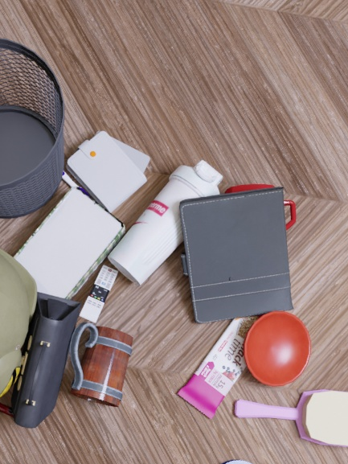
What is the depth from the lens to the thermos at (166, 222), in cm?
120.0
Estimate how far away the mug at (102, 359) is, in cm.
115.3
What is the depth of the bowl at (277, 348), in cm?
119.9
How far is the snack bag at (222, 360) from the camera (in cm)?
121.2
